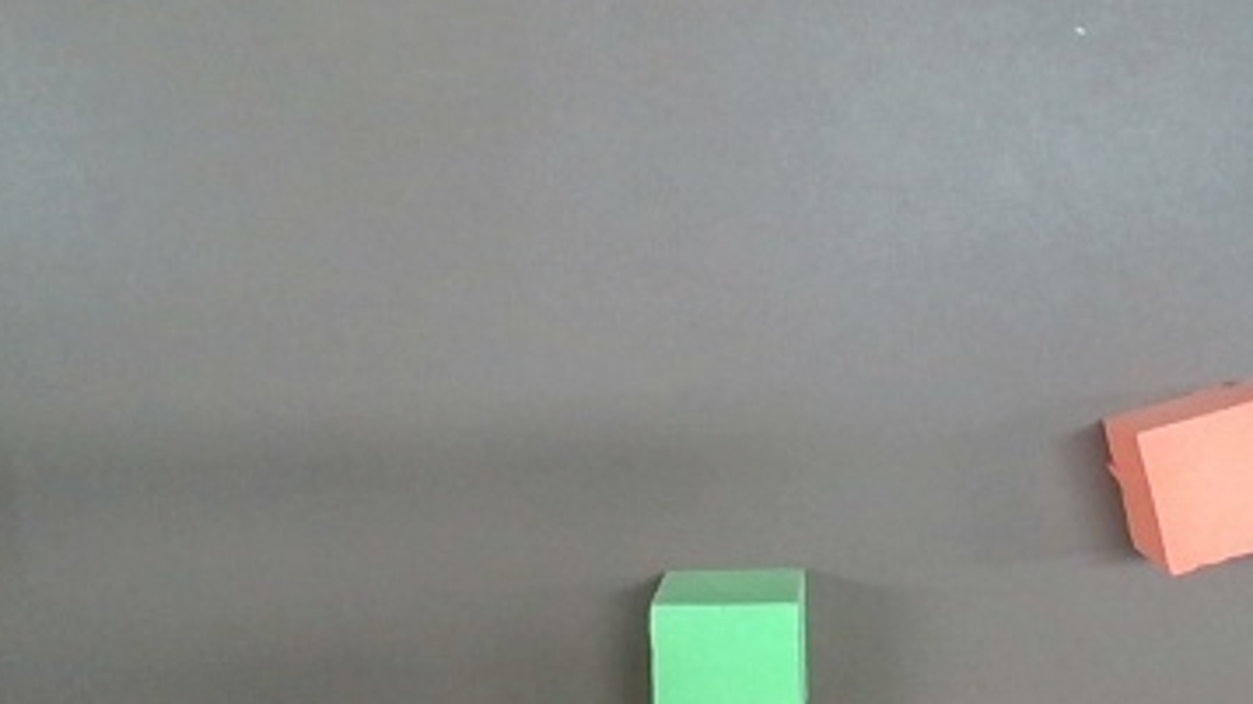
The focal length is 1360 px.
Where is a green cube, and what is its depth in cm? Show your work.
Location: (733, 656)
Endpoints: (649, 660), (806, 660)
Span in pixels = 806 - 649 = 157 px
Real span: about 6.2 cm
Distance from the camera = focal length * real span / span in pixels = 1360 * 6.2 / 157 = 53.7 cm
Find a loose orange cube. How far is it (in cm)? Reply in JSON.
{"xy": [1212, 478], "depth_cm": 52.0}
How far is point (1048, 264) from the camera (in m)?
0.564
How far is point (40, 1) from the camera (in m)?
0.541
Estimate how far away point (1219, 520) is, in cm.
52.4
